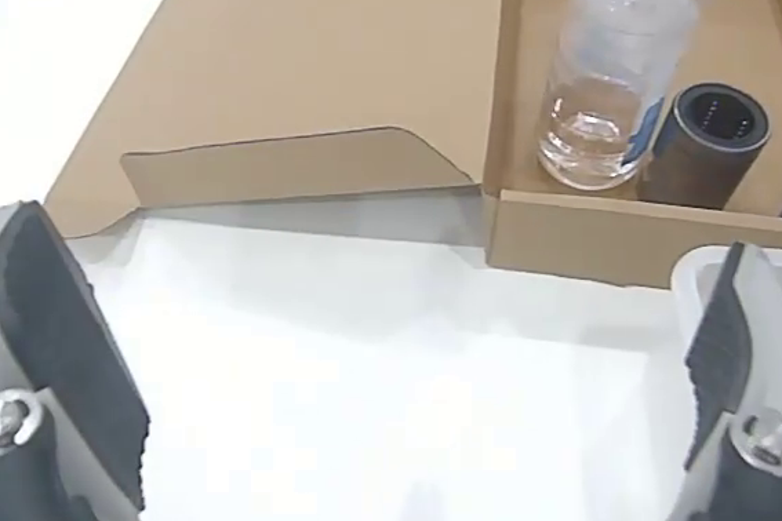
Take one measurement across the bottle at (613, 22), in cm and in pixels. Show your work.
Actual size ~ 5.9 cm
Edges: (567, 10), (688, 42)
Apparent size = sqrt((688 - 567)**2 + (42 - 10)**2) = 125 px
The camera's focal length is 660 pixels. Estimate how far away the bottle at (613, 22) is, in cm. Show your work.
Distance = focal length * actual size / apparent size = 660 * 5.9 / 125 = 31.2 cm
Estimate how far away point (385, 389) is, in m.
0.332
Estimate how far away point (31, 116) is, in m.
0.454
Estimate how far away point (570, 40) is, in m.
0.330
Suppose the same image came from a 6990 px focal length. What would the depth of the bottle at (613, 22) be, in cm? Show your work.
Distance = focal length * actual size / apparent size = 6990 * 5.9 / 125 = 329.9 cm
